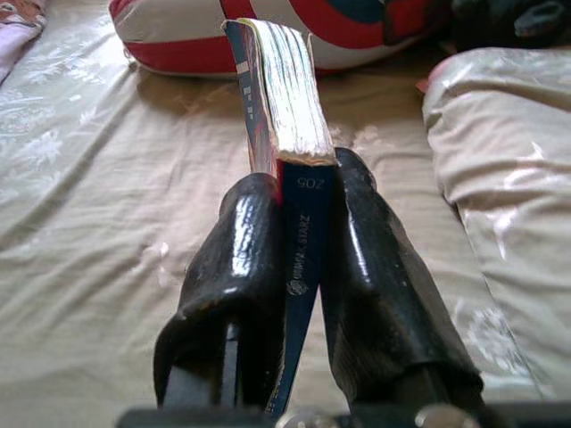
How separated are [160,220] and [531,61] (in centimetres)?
51.9

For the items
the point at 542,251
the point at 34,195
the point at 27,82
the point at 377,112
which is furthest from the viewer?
the point at 27,82

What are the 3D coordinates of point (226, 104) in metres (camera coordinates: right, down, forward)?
(-0.099, -0.186, 0.633)

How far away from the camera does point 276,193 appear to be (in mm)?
74

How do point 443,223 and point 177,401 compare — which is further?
point 443,223

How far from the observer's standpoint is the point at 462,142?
426mm

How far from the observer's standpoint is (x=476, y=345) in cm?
31.4

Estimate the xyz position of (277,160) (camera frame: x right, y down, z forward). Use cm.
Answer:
(-0.1, -1.0, 7.1)

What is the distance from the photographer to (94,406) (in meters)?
0.310

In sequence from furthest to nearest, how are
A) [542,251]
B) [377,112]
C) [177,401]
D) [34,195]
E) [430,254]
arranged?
[377,112] > [34,195] > [430,254] > [542,251] > [177,401]

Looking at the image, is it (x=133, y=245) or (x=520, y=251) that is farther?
(x=133, y=245)

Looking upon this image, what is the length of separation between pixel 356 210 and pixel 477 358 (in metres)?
0.312

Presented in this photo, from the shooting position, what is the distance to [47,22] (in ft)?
3.133

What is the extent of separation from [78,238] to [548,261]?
495mm

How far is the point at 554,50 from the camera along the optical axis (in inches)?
18.92

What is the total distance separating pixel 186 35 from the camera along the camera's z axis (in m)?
0.603

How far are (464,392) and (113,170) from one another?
554mm

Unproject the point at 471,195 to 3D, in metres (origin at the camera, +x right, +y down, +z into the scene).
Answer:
(0.204, -0.015, 0.382)

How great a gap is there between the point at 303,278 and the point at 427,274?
0.030 m

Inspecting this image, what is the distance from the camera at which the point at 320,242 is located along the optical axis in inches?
3.13

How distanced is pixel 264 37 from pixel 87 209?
45.3 cm

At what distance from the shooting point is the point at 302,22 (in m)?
0.561

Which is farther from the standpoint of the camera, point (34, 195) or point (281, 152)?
point (34, 195)
